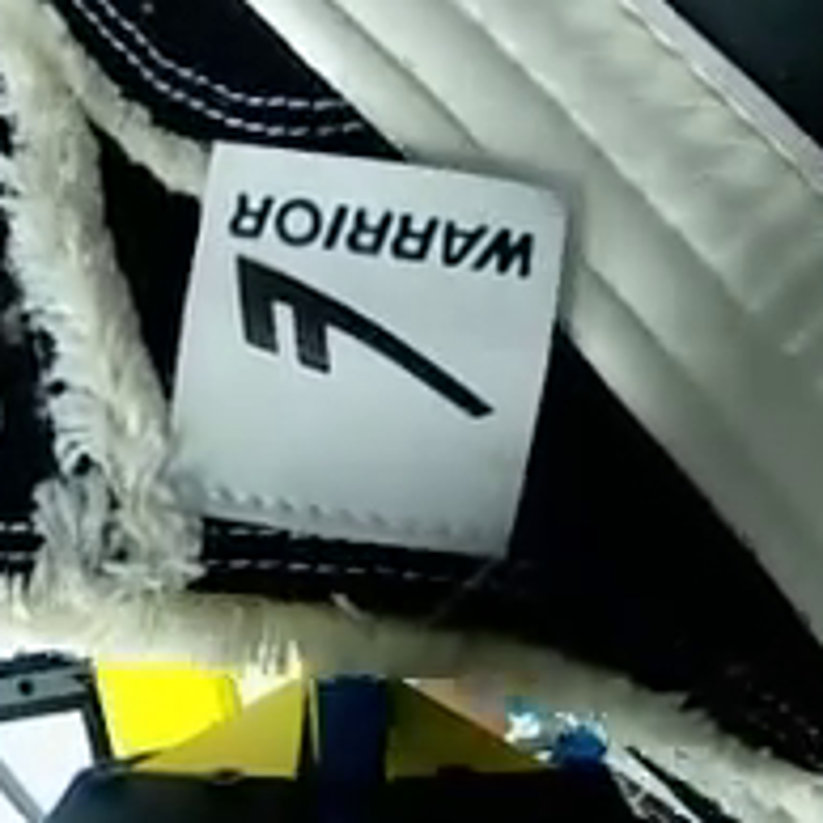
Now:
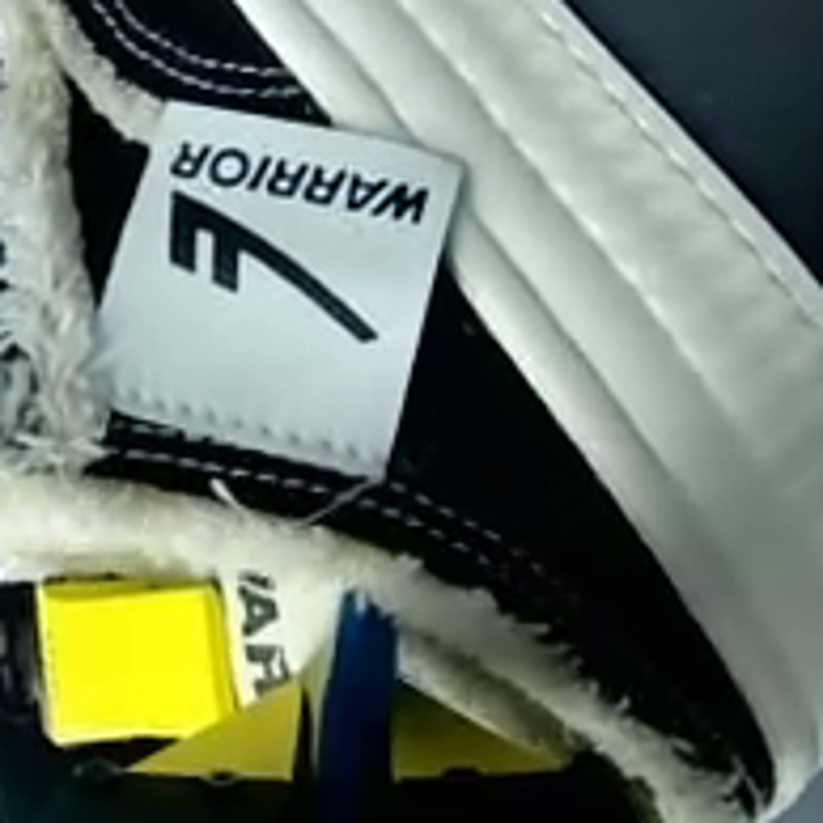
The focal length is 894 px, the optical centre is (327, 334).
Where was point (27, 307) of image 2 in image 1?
[90, 410]
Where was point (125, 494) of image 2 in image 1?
[234, 611]
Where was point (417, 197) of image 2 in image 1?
[522, 244]
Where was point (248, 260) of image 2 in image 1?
[335, 335]
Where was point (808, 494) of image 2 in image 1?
out of view
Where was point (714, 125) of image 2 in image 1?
[811, 101]
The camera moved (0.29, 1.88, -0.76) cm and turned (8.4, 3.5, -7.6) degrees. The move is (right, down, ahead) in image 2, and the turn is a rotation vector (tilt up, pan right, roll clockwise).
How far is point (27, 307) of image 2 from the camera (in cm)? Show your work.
Match in image 1: (90, 410)
Lens distortion: too large to triangulate
Depth ≈ 9.0 cm
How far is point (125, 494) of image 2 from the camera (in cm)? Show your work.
Match in image 1: (234, 611)
Lens distortion: too large to triangulate
Depth ≈ 8.2 cm
